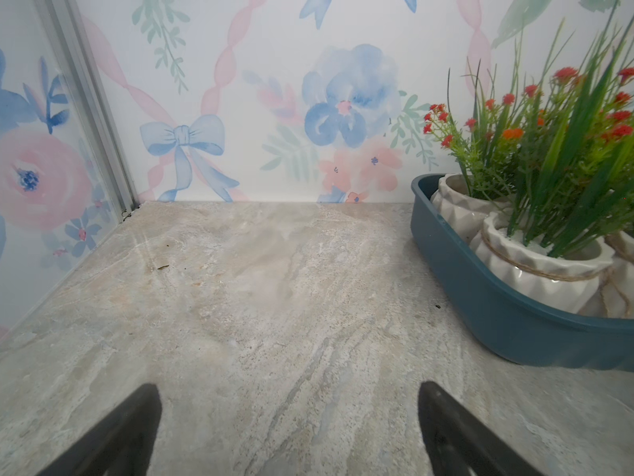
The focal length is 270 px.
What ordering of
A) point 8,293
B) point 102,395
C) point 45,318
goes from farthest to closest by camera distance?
1. point 8,293
2. point 45,318
3. point 102,395

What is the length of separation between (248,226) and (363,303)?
0.660 feet

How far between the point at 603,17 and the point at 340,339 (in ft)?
1.797

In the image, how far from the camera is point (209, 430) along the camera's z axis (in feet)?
0.579

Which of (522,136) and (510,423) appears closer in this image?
(510,423)

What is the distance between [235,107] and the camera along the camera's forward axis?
41.8 cm

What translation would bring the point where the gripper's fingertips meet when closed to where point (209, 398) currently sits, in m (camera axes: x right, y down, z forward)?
(-0.072, 0.062, 0.099)

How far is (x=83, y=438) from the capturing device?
0.061 meters

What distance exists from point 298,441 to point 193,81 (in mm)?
450

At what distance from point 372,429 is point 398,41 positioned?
0.449 m

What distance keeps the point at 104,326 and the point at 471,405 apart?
1.051 ft

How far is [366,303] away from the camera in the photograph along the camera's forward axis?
284 millimetres

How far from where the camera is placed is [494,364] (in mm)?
239

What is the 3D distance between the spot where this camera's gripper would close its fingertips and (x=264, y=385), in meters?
0.129

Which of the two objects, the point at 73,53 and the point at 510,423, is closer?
the point at 510,423

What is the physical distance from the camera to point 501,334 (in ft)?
0.730

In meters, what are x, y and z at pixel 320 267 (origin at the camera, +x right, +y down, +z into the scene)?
(0.002, 0.034, 0.325)

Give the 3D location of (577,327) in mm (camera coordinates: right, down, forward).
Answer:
(162, 52, 185)

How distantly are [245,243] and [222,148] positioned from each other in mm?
188

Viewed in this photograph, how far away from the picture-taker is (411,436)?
18.8 centimetres

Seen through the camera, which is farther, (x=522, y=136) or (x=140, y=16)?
(x=140, y=16)

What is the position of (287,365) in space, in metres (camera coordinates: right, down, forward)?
(-0.026, 0.100, 0.220)

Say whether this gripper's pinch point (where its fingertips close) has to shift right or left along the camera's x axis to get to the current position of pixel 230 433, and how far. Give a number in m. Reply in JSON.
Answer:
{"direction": "left", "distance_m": 0.050}

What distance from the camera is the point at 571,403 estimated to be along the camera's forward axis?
21.8 cm

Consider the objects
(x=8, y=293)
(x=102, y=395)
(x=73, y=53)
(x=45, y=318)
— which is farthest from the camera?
(x=73, y=53)

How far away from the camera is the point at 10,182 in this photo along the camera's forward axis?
0.895ft

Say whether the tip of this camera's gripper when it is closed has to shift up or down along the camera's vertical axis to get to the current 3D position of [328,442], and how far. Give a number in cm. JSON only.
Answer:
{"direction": "down", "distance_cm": 7.7}
